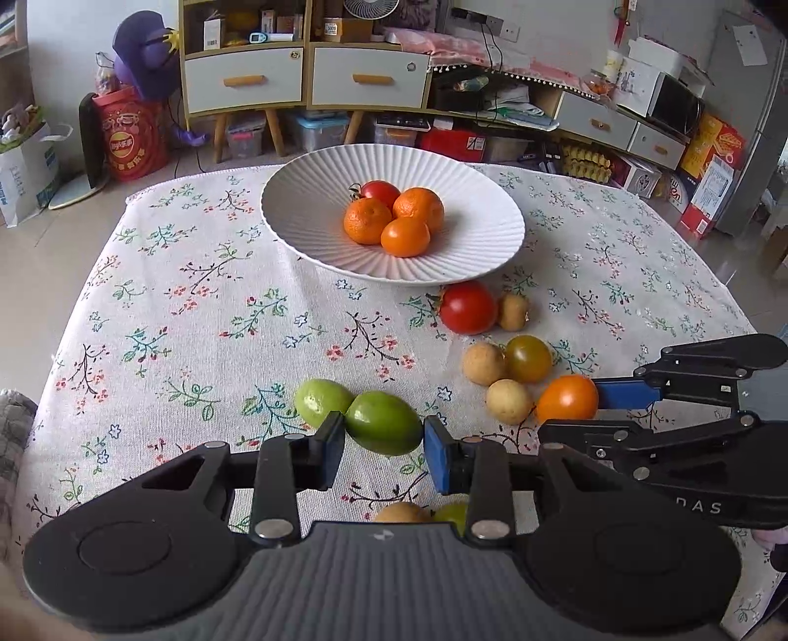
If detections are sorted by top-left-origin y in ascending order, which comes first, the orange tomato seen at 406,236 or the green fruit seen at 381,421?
the orange tomato
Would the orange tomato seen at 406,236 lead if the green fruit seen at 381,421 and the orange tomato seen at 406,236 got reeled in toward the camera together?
no
